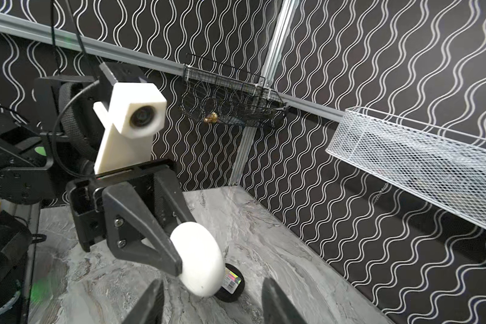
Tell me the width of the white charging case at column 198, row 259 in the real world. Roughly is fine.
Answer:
Approx. 3 cm.
